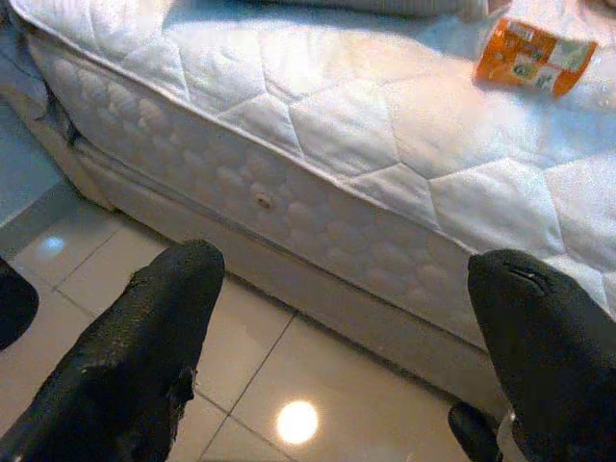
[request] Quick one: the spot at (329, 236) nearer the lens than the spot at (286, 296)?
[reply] yep
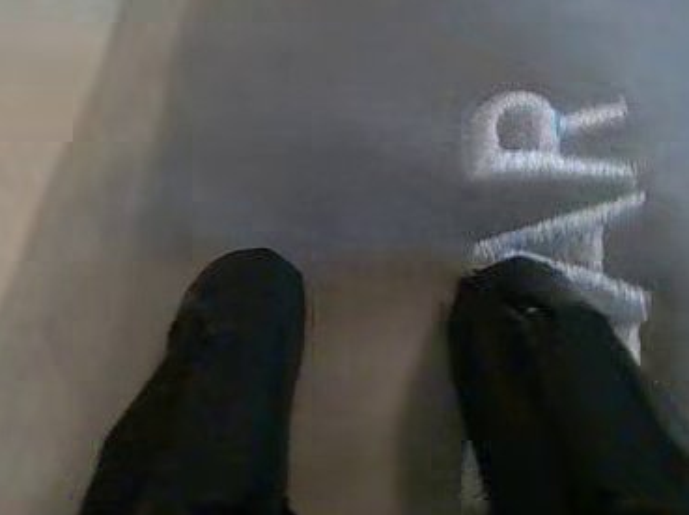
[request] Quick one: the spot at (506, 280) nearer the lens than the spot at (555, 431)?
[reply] nope
